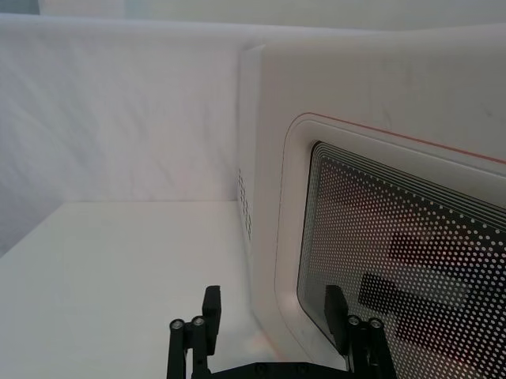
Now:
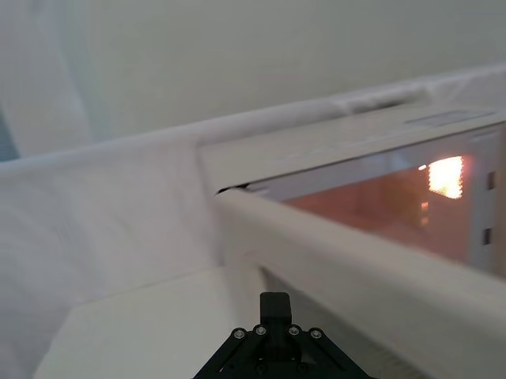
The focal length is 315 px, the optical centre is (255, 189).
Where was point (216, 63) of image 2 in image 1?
out of view
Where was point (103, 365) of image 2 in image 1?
[77, 260]
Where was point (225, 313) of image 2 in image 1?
[226, 244]
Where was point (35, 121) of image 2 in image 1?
out of view
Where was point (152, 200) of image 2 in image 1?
[174, 104]
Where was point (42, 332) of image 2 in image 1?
[27, 220]
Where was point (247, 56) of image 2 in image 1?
out of view
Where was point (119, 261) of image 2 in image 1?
[123, 165]
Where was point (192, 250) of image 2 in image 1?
[204, 175]
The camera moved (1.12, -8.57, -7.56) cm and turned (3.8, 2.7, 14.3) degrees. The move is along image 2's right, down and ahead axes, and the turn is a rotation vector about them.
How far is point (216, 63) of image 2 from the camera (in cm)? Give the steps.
Match in image 1: out of view, so can't triangulate
Depth ≈ 63.8 cm
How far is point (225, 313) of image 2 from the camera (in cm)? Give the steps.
Match in image 1: (226, 244)
Lens distortion: small
Corrected for the turn = (226, 244) rotated by (-3.8, -2.7, -14.3) degrees = (228, 273)
Shift in y = 273 - 313 = -40 px
Pixels from centre = 273 - 189 = 84 px
Depth = (focal length * move down - pixels from centre * move ahead) / shift = (315 * (-8.57) - 84 * (-7.56)) / (-40) = (-2699.55 - (-635.04)) / (-40) = -2064.51 / (-40) = 51.6 cm
